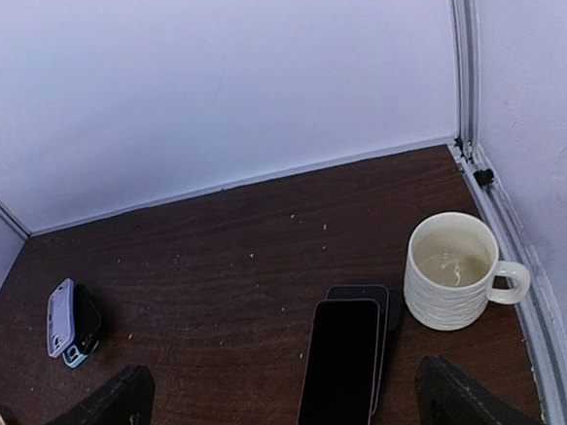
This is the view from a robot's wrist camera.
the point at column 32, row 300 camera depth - 578 millimetres
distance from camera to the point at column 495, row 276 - 328 millimetres
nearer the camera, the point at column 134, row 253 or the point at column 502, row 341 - The point at column 502, row 341
